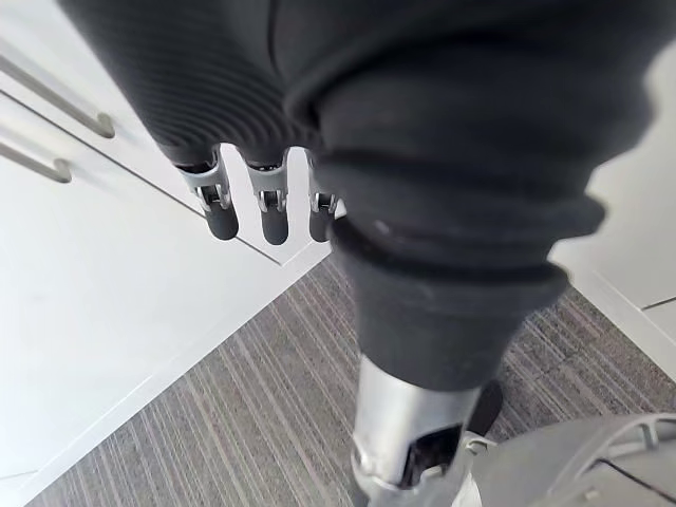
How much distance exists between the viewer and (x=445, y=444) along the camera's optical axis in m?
0.081

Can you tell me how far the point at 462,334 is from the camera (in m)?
0.066

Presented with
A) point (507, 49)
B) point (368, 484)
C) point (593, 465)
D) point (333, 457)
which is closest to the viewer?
point (507, 49)

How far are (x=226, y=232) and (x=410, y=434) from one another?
12.8 cm

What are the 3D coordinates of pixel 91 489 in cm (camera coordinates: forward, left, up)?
(83.2, 66.9, -59.5)

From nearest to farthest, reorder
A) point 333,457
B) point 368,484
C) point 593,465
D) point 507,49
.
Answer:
point 507,49 < point 368,484 < point 593,465 < point 333,457

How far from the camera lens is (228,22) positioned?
54 mm

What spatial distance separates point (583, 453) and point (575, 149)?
0.188 metres

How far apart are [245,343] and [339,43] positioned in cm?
79.5

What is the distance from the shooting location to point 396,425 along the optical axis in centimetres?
7.8

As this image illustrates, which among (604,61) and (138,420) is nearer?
(604,61)

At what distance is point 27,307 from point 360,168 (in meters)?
0.576

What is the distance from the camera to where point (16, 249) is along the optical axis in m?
0.359

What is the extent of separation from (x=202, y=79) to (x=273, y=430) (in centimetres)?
76.7

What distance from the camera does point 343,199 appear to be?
68 millimetres

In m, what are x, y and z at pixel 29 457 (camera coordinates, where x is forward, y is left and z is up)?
(0.780, 0.790, -0.485)

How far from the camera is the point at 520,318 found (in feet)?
0.219

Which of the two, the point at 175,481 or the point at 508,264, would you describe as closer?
the point at 508,264

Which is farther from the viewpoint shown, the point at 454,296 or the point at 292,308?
the point at 292,308

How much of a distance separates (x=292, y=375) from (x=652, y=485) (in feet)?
2.121

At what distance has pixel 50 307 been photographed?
0.452 metres

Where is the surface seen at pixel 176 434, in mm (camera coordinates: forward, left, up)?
(779, 412, -417)

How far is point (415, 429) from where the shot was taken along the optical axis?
0.078 metres
